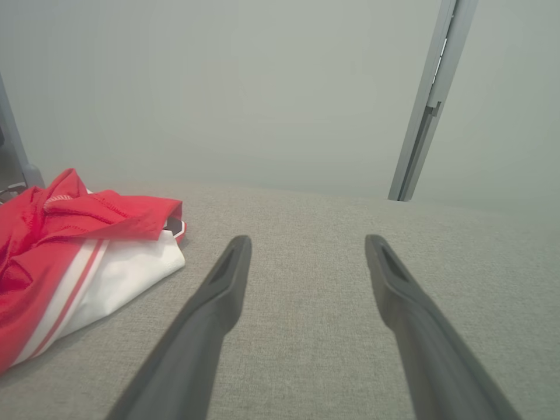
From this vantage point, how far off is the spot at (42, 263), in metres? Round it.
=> 0.20
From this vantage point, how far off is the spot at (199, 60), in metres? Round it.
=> 0.63
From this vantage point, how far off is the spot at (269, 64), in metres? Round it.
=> 0.62
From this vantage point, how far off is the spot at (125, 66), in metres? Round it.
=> 0.65
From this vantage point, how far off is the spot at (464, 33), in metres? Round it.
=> 0.57
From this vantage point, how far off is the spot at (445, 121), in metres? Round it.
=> 0.65
